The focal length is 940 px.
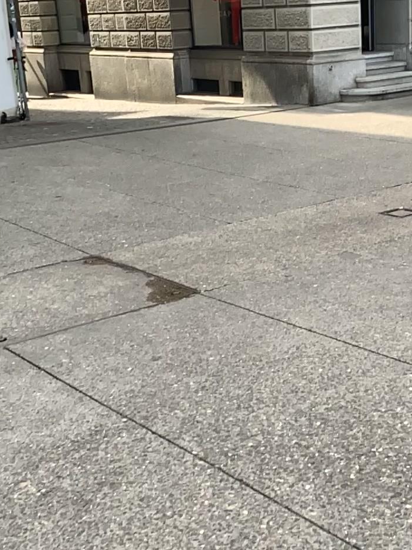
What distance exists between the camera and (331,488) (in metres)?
2.91

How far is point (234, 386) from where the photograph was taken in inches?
148

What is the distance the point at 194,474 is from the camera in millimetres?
3079

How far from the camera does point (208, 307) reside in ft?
15.7

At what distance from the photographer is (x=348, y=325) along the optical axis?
4317mm

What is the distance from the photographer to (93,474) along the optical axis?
10.3 ft

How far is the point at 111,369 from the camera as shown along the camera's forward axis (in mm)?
4071
